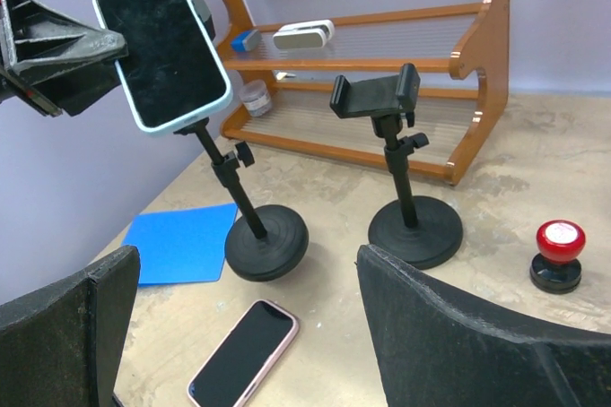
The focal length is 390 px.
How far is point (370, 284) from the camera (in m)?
0.13
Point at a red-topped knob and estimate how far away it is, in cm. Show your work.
Position in the image: (560, 237)
Edge pixels: (561, 220), (561, 264)
Size in the image = 264 - 220 = 44 px
Real size ≈ 4.0 cm
Depth = focal length * real size / size in the image = 390 * 4.0 / 44 = 35.5 cm
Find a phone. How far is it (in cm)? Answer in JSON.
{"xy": [230, 376], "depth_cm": 45.9}
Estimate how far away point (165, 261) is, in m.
0.66
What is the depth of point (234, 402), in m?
0.44
